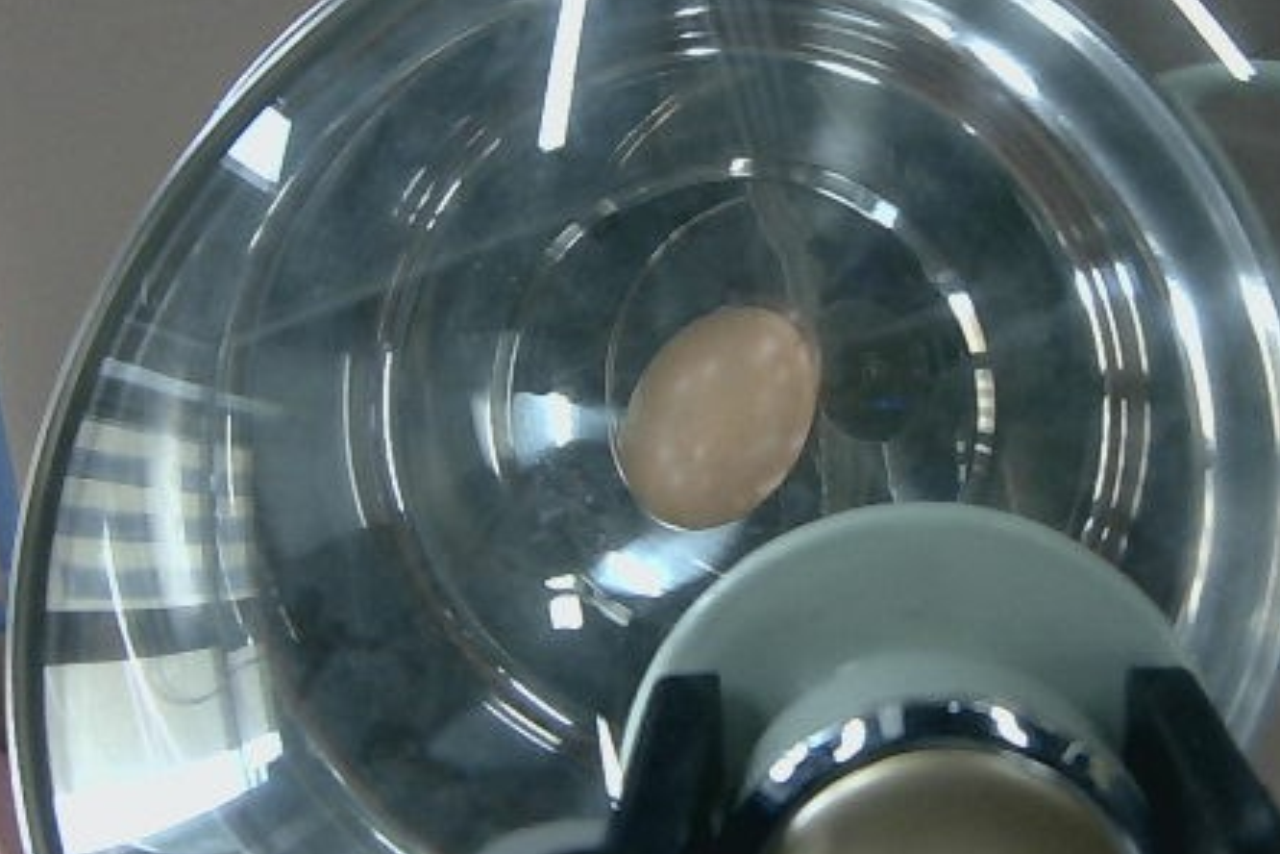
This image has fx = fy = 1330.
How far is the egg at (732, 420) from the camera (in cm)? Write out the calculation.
Physical size ≈ 4.3 cm
Edges: (641, 379), (801, 452)
Size in the image = √((801 − 641)² + (452 − 379)²) = 176 px
Distance from the camera = focal length × physical size / size in the image = 1330 × 4.3 / 176 = 32.5 cm
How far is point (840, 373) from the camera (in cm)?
30.2
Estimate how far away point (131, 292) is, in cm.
20.3
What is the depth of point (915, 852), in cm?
12.3
